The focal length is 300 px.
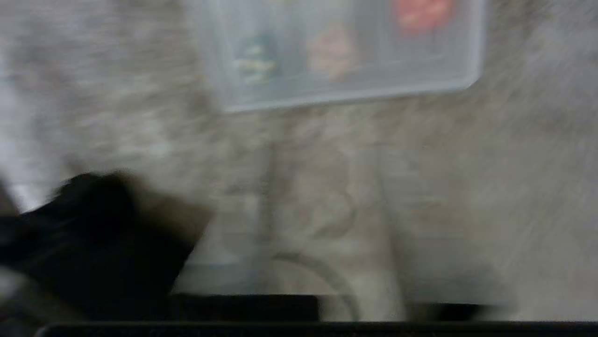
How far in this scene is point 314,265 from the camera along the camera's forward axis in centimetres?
54.3

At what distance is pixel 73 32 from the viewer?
0.48 meters

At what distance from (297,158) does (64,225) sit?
0.37m

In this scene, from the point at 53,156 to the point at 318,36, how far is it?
64.1cm

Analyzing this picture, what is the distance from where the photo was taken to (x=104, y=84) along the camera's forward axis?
50.7cm

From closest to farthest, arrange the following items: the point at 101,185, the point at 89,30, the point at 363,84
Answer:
the point at 363,84 → the point at 89,30 → the point at 101,185

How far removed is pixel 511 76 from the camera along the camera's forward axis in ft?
1.08

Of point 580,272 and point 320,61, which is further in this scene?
point 580,272

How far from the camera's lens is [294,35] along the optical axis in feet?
1.08

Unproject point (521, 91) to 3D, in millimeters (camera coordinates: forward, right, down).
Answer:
(333, 248, -89)

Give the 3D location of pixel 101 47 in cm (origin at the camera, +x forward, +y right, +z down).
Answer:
(47.8, -31.9, -19.8)

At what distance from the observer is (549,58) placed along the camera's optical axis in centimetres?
31.3

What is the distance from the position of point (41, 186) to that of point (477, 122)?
89.1 centimetres

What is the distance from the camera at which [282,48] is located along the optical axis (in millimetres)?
338

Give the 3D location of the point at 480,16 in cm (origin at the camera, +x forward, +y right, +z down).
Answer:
(26.0, 15.8, -13.5)

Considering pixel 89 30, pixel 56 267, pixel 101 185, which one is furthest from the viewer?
pixel 101 185

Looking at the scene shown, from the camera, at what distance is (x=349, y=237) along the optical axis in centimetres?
49.3

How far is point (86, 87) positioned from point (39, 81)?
11.1 cm

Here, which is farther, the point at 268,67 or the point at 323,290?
the point at 323,290

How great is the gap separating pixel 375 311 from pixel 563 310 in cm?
27.8

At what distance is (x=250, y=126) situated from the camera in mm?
457

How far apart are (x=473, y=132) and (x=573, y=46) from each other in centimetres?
12.2
